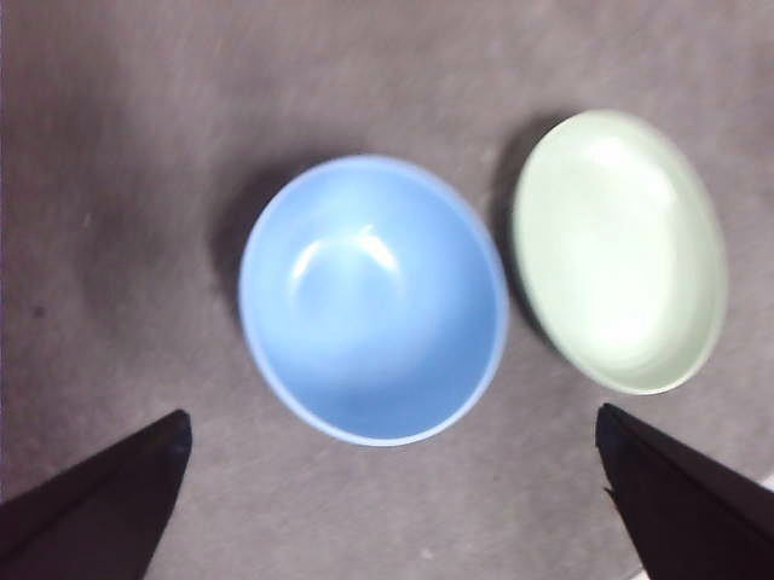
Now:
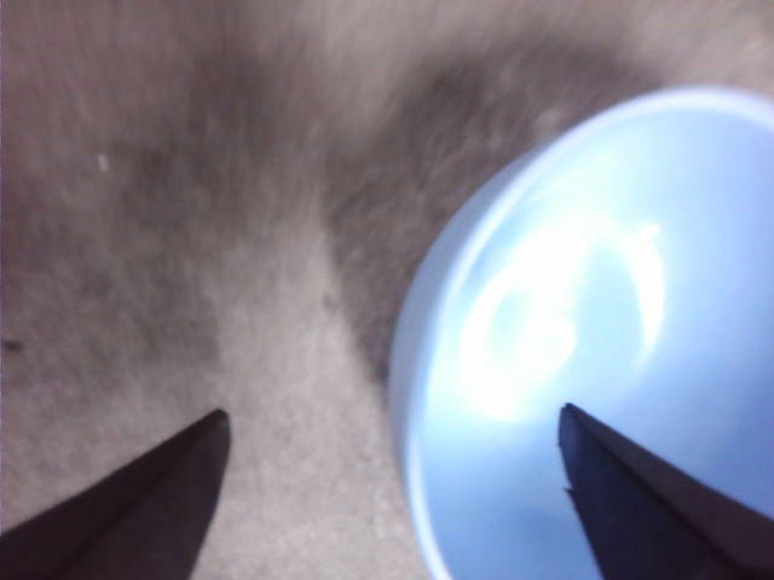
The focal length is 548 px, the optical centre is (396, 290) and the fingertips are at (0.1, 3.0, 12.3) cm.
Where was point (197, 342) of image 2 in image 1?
[140, 311]
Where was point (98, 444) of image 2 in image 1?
[84, 366]
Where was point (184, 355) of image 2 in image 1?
[133, 319]
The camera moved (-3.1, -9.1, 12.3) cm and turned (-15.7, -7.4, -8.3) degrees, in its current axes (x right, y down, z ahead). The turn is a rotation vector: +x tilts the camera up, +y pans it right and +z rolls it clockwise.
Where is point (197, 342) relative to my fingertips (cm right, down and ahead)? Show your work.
Match in image 1: (140, 311)
Lens distortion: small
With the camera's turn undone = (140, 311) rotated by (15.7, 7.4, 8.3) degrees = (225, 129)
Disparity in y = 129 − 342 = -213 px
Pixels from centre = 129 − 290 = -161 px
Depth = (focal length × move down − pixels from centre × move ahead) ÷ disparity = (548 × (-9.1) − (-161) × 12.3) ÷ (-213) = (-4986.8 − (-1980.3)) ÷ (-213) = -3006.5 ÷ (-213) = 14.1 cm
Right of the camera = (x − centre x) × depth ÷ focal length = (197 − 396) × 14.1 ÷ 548 = -5.1 cm
Down from the camera = (y − centre y) × depth ÷ focal length = (342 − 290) × 14.1 ÷ 548 = 1.3 cm
Offset = (right, down, depth) − fingertips = (-5.1, 1.3, 14.1) − (0.1, 3.0, 12.3) = (-5.2, -1.7, 1.8) cm
Between the fingers? no
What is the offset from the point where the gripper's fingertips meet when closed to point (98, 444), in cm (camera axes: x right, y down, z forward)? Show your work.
Match in image 1: (84, 366)
Lens distortion: small
With the camera's turn undone = (84, 366) rotated by (15.7, 7.4, 8.3) degrees = (173, 176)
Disparity in y = 176 − 444 = -268 px
Pixels from centre = 176 − 290 = -114 px
Depth = (focal length × move down − pixels from centre × move ahead) ÷ disparity = (548 × (-9.1) − (-114) × 12.3) ÷ (-268) = (-4986.8 − (-1402.2)) ÷ (-268) = -3584.6 ÷ (-268) = 13.4 cm
Right of the camera = (x − centre x) × depth ÷ focal length = (98 − 396) × 13.4 ÷ 548 = -7.3 cm
Down from the camera = (y − centre y) × depth ÷ focal length = (444 − 290) × 13.4 ÷ 548 = 3.8 cm
Offset = (right, down, depth) − fingertips = (-7.3, 3.8, 13.4) − (0.1, 3.0, 12.3) = (-7.4, 0.8, 1.1) cm
Between the fingers? no
